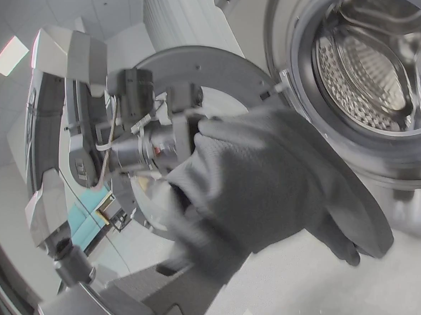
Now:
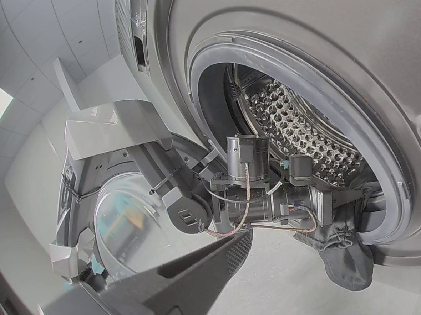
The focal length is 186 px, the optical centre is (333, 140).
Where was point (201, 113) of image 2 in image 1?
[299, 36]
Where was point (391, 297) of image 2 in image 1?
[413, 251]
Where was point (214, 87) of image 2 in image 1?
[317, 18]
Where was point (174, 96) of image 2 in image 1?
[263, 25]
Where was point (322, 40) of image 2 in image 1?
out of view
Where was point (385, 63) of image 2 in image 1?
out of view
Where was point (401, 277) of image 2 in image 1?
out of view
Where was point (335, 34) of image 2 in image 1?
out of view
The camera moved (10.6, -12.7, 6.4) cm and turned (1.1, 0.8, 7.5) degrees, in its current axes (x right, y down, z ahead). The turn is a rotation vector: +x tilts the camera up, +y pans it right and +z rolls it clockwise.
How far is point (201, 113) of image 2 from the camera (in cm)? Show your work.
Same point in image 1: (299, 36)
Lens distortion: too large to triangulate
Depth by eye ≈ 23.3 cm
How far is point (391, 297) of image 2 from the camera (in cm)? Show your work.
Same point in image 1: (413, 251)
Lens distortion: too large to triangulate
Depth by eye ≈ 38.9 cm
